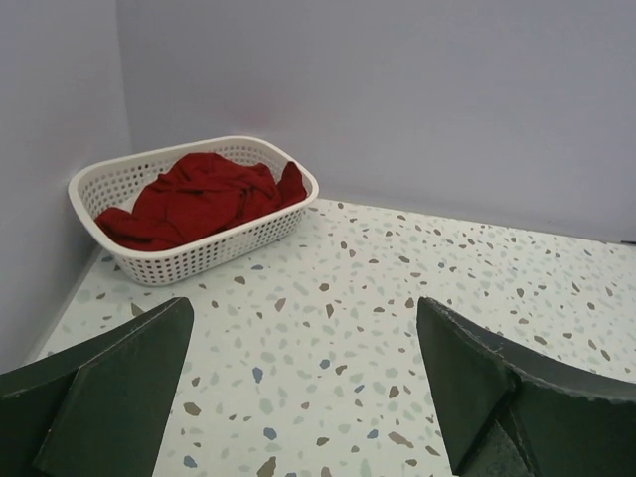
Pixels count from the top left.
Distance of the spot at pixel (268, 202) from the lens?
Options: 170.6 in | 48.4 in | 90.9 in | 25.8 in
25.8 in
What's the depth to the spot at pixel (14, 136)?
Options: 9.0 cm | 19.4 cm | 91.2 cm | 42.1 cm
42.1 cm
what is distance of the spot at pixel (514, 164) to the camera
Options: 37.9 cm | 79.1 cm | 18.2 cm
79.1 cm
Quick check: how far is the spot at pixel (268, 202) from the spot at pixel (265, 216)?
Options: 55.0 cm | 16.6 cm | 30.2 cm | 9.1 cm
9.1 cm
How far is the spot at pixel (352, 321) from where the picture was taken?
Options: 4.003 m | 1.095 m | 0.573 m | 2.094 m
0.573 m
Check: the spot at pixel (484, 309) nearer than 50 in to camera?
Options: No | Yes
Yes
